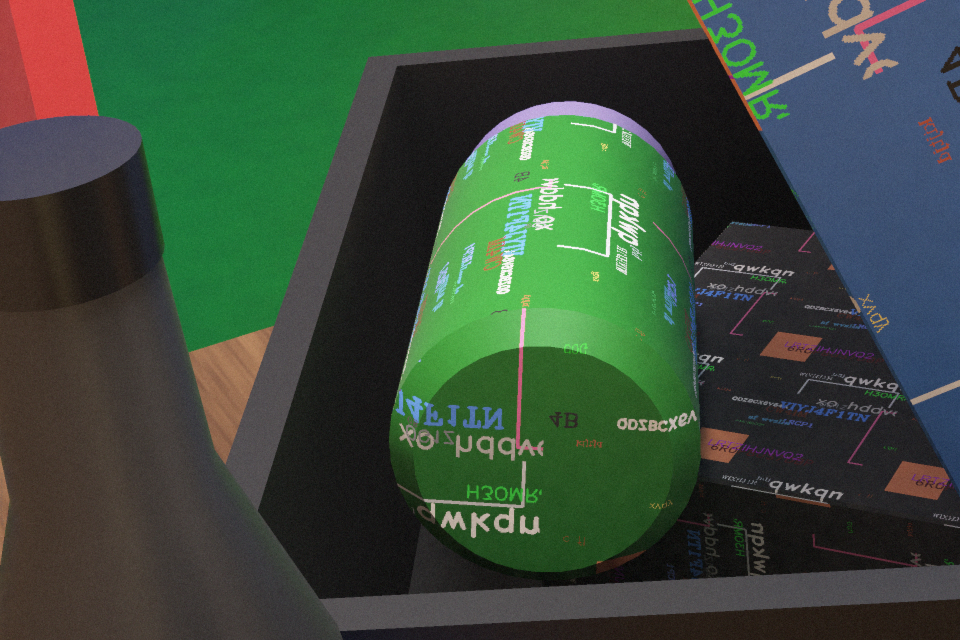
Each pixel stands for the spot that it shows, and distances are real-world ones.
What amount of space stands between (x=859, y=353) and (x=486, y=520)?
136mm

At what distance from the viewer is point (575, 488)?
43.4 cm

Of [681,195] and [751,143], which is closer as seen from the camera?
[681,195]

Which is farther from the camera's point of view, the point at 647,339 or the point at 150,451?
the point at 647,339

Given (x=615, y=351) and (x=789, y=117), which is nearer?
(x=789, y=117)

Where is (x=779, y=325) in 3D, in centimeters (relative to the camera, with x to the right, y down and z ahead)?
(8.1, 0.1, 54.5)

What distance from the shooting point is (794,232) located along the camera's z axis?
23.39 inches

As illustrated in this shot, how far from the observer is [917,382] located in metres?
0.398

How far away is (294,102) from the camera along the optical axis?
9.924 feet

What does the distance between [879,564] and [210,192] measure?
92.39 inches

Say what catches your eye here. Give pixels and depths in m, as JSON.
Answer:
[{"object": "jar", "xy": [554, 351], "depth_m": 0.420}]

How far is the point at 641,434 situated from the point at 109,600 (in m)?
0.158

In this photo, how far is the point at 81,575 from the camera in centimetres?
29.7

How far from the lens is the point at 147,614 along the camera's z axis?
0.978ft

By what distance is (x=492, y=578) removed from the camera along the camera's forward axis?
0.577m

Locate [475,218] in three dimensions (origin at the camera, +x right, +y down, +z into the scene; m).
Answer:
(-0.001, -0.024, 0.482)

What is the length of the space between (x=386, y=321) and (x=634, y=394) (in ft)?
0.526

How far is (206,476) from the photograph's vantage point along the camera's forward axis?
0.305 meters
